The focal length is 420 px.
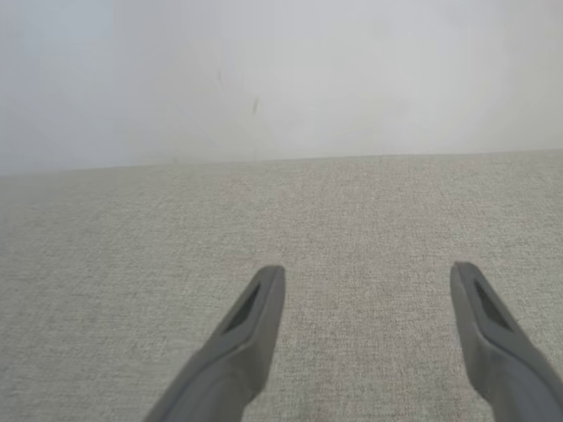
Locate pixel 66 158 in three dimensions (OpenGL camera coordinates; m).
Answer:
(-0.273, 0.065, -0.619)

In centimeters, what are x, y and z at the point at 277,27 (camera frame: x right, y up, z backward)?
(-0.1, 19.8, -48.4)

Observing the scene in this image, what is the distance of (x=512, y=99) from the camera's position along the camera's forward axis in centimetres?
45.7

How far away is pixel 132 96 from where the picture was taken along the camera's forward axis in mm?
558

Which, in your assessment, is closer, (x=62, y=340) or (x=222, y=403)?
(x=222, y=403)

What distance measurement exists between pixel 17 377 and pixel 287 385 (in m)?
0.122

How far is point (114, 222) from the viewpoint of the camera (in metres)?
0.311

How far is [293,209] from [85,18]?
1.235ft

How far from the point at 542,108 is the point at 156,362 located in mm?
491

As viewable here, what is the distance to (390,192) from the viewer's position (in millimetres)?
297

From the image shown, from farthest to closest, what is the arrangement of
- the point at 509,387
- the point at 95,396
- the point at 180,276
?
the point at 180,276 → the point at 95,396 → the point at 509,387

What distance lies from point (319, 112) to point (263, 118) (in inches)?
2.70

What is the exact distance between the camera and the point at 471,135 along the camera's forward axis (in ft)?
1.601

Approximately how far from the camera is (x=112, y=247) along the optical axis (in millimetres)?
280

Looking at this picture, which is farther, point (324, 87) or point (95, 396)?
point (324, 87)

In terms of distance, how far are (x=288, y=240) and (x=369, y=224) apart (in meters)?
0.052

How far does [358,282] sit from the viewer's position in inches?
8.37

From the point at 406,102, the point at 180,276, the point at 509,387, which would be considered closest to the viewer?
the point at 509,387

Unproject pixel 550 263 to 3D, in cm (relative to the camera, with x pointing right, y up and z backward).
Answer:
(14.8, -2.7, -20.0)

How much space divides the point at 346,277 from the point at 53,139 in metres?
0.518

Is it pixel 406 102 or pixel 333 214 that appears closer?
pixel 333 214

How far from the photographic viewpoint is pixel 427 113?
1.606ft

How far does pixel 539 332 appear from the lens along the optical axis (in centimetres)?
16.3
